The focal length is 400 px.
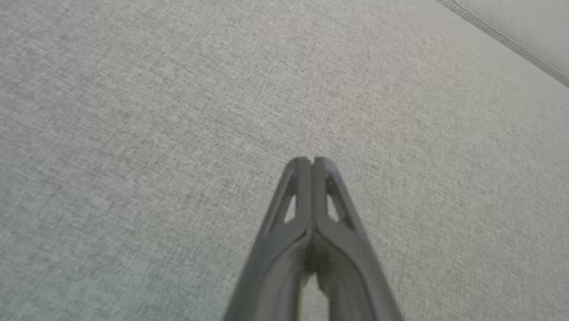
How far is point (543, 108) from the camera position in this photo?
316 millimetres

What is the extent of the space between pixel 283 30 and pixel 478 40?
231mm

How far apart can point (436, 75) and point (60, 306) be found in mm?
246

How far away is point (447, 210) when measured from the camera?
0.198 metres

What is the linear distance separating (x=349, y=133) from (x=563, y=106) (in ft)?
0.870

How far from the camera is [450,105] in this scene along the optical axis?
0.252 m

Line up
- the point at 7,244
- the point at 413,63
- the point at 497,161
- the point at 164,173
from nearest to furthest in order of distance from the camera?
the point at 7,244 < the point at 164,173 < the point at 497,161 < the point at 413,63

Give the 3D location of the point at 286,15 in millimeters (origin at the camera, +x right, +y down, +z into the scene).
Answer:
(2, -86, 235)

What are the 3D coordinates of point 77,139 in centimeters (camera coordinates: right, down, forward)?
(-7.3, -0.7, 14.6)

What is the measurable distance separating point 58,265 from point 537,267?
214mm

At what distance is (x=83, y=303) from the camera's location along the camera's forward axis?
0.401 feet

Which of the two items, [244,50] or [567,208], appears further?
[567,208]

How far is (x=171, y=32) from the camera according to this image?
189mm

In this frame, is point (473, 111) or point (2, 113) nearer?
point (2, 113)

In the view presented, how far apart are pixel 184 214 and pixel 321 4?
177 millimetres

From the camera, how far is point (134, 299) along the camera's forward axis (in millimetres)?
128

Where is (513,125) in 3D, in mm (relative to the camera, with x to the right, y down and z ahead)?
(162, -25, 273)

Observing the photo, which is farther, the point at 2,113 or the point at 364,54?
the point at 364,54

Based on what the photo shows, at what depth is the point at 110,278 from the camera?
128mm

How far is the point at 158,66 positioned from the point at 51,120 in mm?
49

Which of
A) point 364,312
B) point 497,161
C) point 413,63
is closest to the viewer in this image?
point 364,312

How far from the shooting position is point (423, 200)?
7.65 inches

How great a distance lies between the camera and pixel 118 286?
0.128 meters
